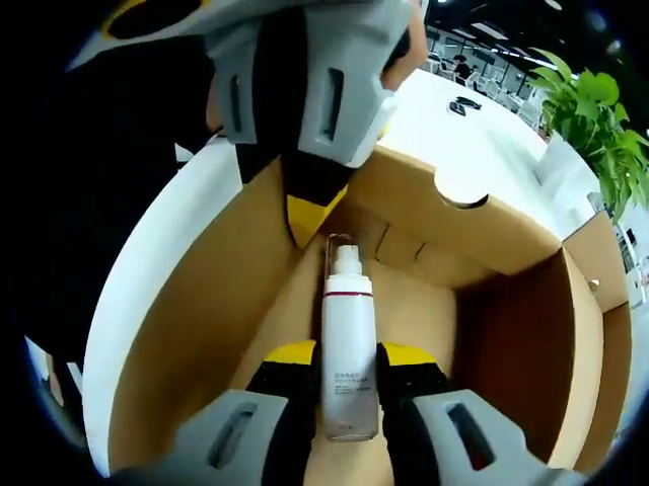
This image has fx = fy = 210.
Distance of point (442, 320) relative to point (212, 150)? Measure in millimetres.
323 millimetres
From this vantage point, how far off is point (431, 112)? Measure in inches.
14.8 inches
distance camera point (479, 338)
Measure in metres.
0.121 metres
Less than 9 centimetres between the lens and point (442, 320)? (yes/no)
no
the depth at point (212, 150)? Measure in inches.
9.1 inches
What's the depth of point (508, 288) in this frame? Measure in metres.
0.108 metres
